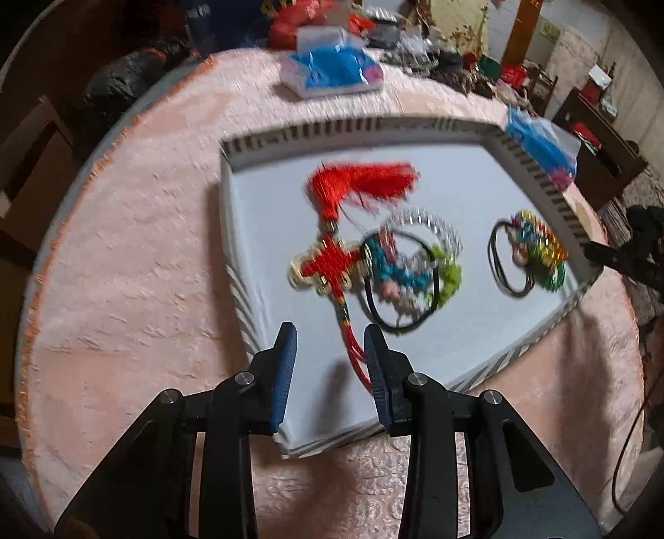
Depth order question: does the surface at (341, 481) come after the red knot ornament going away from the camera? True or false?
Answer: False
